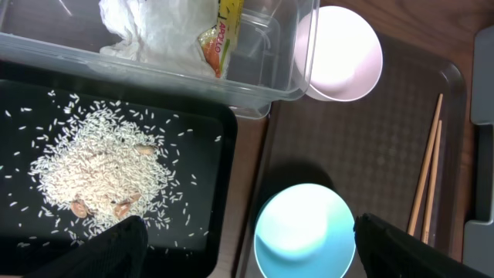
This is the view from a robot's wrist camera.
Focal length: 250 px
- how much left or right till im lined up with the brown serving tray located at (x=343, y=146)
I need it in inches. Positive means right.
= 5.2
- Figure out if the end effector must move up or down in its own image frame to point at the black tray located at (x=26, y=82).
= up
- Given the gripper's current pointing direction, how far ahead of the fingertips is the brown serving tray located at (x=343, y=146), in inches?
= 9.3
- left or right for the black tray located at (x=26, y=82)
= left
